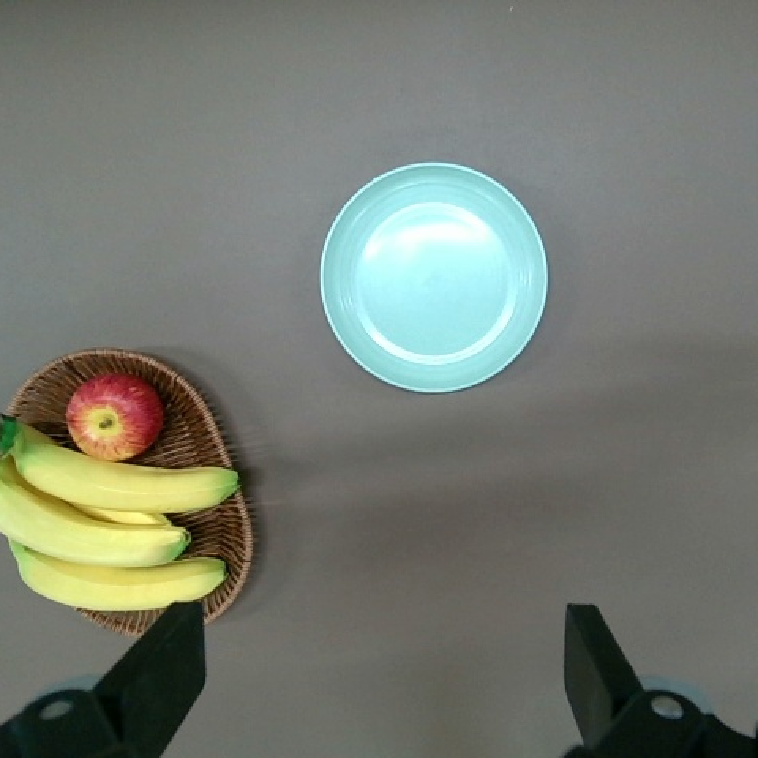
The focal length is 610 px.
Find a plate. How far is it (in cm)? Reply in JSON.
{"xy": [431, 256], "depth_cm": 54.7}
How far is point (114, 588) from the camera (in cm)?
53.0
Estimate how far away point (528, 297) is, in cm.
53.9
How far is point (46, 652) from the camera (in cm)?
61.4
